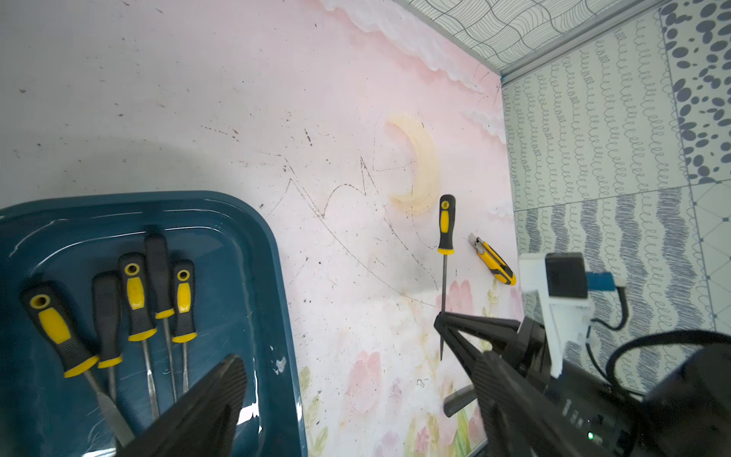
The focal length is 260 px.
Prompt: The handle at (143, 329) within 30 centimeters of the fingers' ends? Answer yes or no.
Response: yes

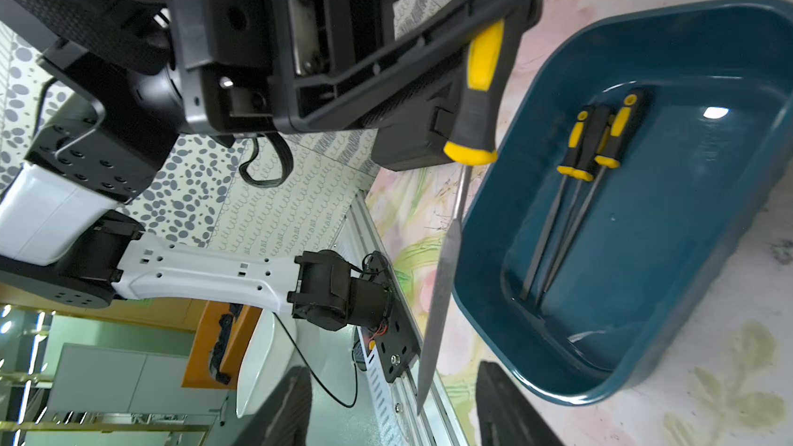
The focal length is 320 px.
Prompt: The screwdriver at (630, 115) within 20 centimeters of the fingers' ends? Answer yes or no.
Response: no

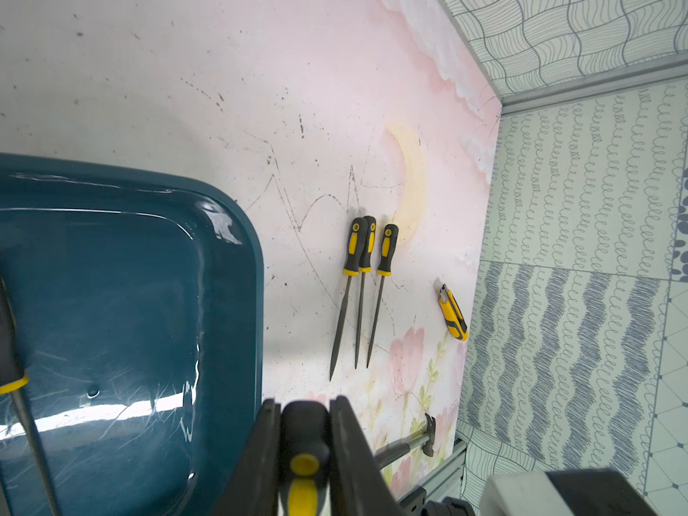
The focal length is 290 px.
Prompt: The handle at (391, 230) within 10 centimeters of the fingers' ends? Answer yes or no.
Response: no

